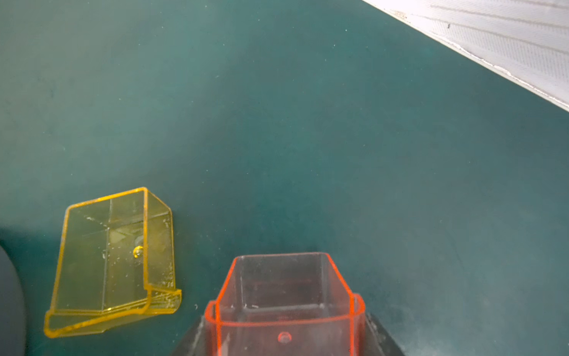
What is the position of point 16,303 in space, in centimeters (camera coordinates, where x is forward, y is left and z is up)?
(13.5, 14.3, -6.2)

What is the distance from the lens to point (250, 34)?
218 millimetres

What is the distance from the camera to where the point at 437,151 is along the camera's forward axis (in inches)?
6.61

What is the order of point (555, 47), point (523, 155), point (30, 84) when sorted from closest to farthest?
point (523, 155) < point (555, 47) < point (30, 84)

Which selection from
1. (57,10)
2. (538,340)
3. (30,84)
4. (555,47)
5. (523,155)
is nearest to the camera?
(538,340)

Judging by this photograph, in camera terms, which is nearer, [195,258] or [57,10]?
[195,258]

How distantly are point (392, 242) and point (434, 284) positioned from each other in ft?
0.093

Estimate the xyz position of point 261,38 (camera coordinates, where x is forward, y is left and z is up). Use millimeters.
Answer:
(215, 18, 107)

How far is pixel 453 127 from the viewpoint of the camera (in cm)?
17.4

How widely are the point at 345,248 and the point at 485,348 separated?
79 mm

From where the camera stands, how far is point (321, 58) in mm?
204

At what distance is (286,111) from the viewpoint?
18.7 cm

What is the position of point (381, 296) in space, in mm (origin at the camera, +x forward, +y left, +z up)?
(138, -52, -59)

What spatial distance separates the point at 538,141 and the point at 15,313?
31.7cm

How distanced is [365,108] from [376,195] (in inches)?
2.39

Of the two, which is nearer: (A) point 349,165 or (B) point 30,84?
(A) point 349,165

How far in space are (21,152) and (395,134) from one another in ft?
0.875

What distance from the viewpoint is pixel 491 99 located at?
180 mm

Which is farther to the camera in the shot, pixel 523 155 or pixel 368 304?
pixel 523 155

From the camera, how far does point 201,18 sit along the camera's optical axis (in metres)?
0.229

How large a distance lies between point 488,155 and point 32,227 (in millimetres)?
295

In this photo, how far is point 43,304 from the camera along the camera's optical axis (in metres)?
0.146

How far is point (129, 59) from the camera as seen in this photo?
0.707ft
